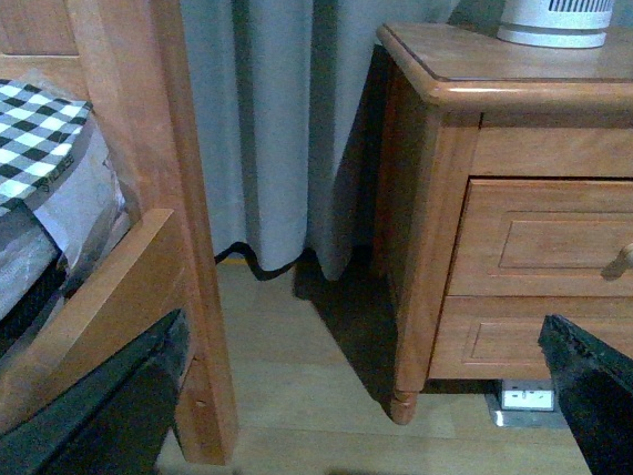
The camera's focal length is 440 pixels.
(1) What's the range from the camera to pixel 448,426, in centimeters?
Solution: 64.6 cm
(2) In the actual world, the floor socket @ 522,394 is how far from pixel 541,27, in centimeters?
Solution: 51.3 cm
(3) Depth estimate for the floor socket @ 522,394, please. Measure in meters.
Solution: 0.665 m
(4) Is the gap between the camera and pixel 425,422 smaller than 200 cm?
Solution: Yep
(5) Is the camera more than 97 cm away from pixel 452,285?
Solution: Nope
